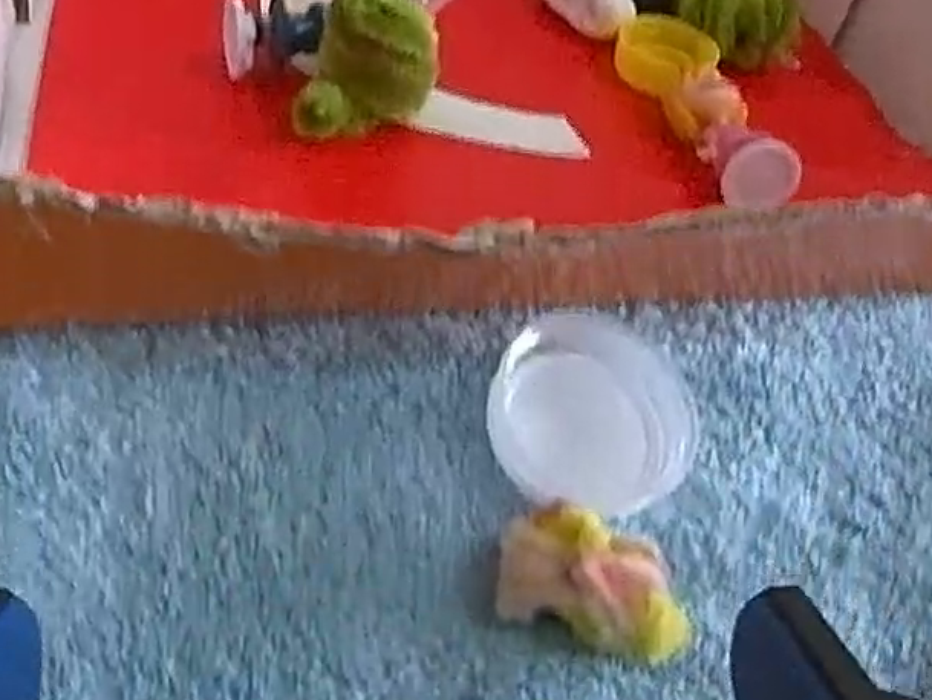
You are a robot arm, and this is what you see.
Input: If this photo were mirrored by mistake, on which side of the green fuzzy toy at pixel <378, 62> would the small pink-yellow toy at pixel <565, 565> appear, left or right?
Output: left
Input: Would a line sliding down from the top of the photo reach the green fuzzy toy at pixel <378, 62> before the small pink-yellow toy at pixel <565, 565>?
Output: yes
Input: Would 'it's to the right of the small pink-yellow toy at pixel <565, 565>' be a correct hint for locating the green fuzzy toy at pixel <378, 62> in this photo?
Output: no
